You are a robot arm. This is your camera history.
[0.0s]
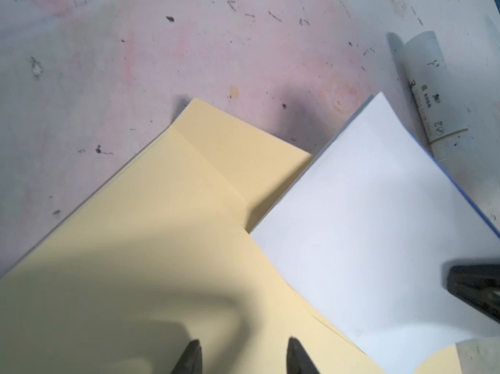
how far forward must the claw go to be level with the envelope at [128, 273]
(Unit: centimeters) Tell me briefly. That'd be 1.3 centimeters.
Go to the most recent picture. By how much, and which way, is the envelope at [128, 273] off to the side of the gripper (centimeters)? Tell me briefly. Just about 4.2 centimeters left.
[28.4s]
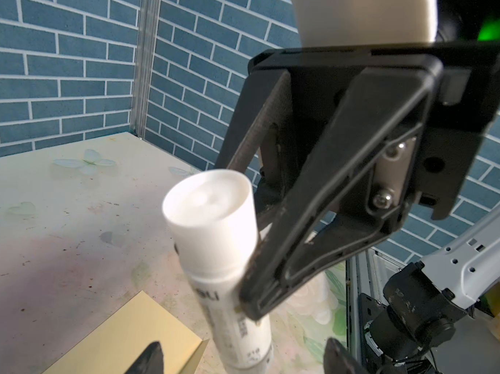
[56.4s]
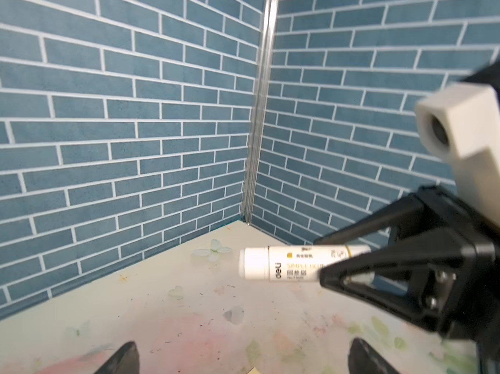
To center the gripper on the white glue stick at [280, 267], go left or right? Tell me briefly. Looks like right.
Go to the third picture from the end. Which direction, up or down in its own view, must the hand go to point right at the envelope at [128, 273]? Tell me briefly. Move the hand up.
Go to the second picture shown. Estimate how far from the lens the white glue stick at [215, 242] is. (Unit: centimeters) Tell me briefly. That's 6.0 centimeters.
